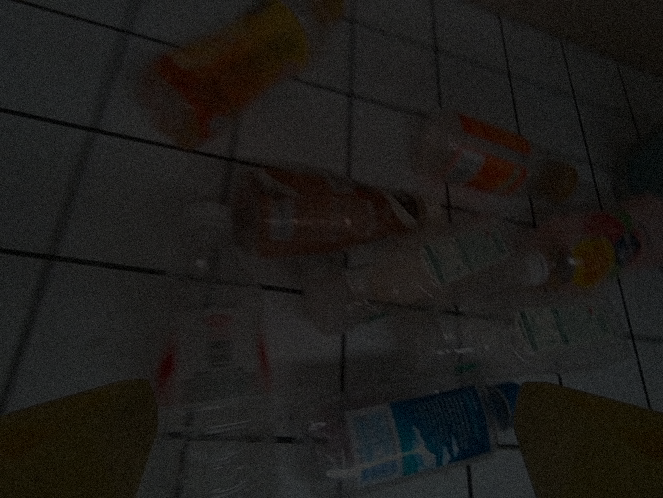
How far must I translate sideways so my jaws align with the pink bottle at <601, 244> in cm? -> 22 to the right
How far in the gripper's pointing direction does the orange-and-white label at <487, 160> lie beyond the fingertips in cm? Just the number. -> 27
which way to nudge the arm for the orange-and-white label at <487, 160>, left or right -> right
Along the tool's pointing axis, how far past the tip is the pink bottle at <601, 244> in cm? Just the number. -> 23
